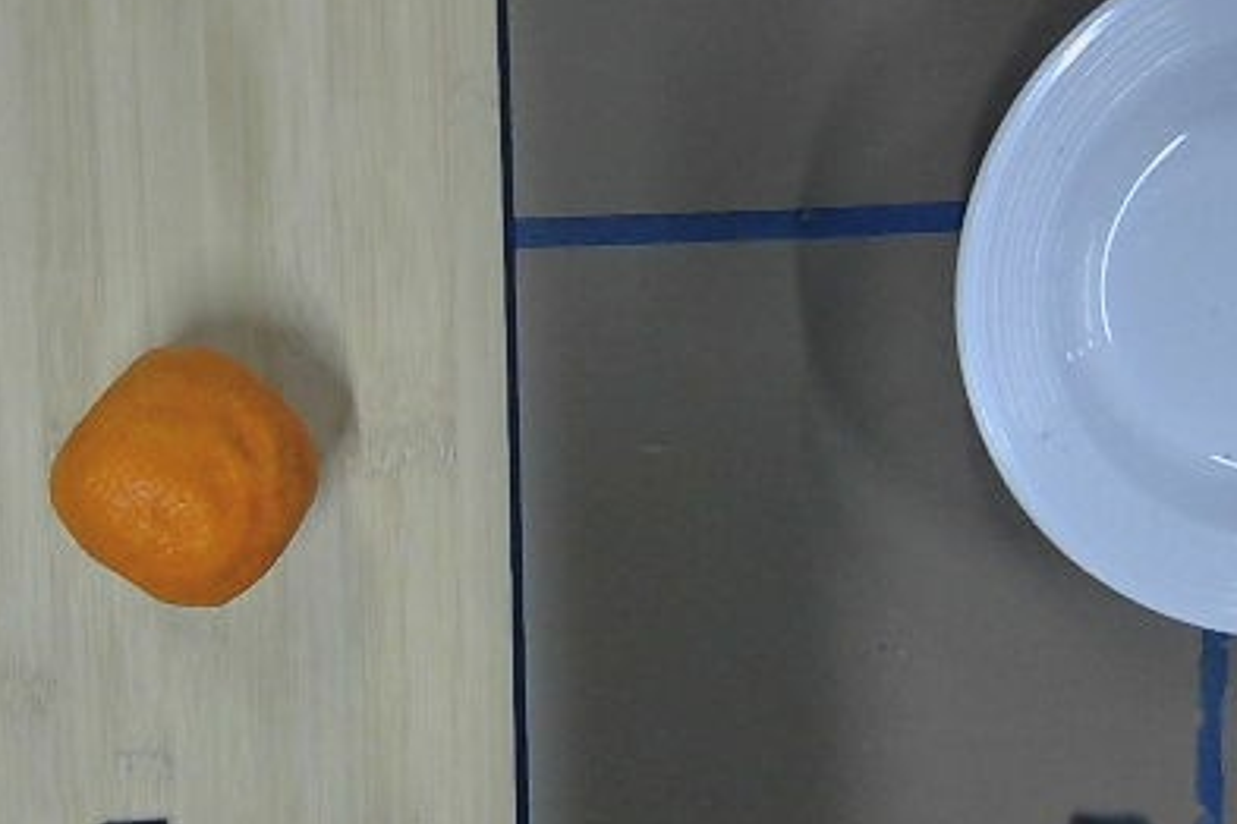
Compared to 0.049 m, is the orange wider? -> yep
Quick one: depth of the orange? Reply in plain English. -> The camera depth at the orange is 0.408 m.
